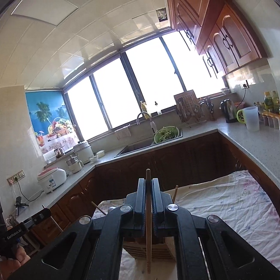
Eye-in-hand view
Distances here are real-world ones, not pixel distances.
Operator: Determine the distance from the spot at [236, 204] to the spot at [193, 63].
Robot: Best guess: 1.90 m.
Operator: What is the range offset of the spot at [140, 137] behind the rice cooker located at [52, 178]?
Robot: Roughly 0.75 m farther from the camera.
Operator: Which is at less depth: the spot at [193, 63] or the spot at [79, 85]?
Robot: The spot at [193, 63] is nearer.
